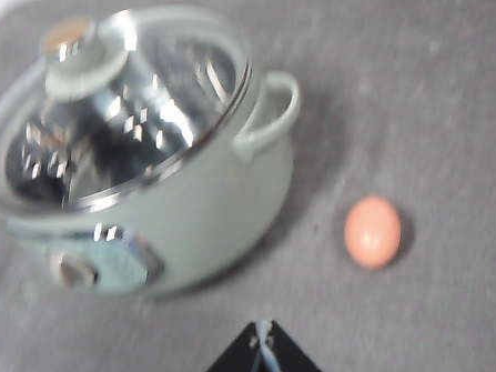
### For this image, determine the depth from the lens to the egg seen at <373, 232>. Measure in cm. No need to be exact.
37 centimetres.

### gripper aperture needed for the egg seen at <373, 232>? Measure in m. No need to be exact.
0.04 metres.

